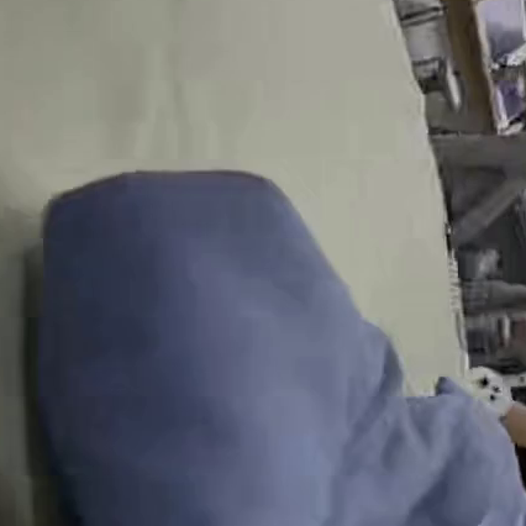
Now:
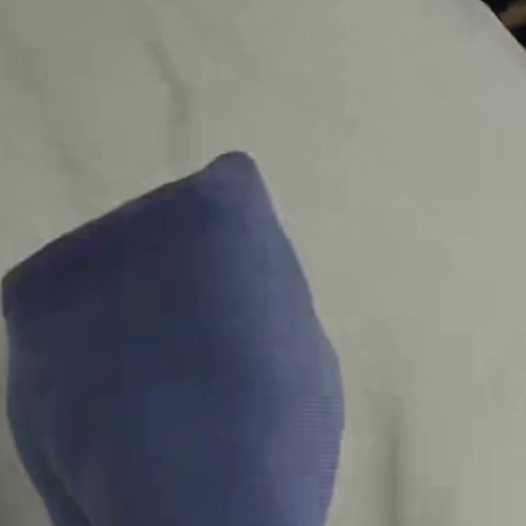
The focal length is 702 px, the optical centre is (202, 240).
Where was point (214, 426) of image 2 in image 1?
moved
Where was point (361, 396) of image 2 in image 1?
[125, 110]
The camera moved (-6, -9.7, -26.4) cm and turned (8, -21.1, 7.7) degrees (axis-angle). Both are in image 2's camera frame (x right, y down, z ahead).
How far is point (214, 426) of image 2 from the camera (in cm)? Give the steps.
In image 1: it moved, so can't triangulate
Depth ≈ 9.7 cm
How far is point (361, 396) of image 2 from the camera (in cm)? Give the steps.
In image 1: (125, 110)
Lens distortion: too large to triangulate
Depth ≈ 39.1 cm
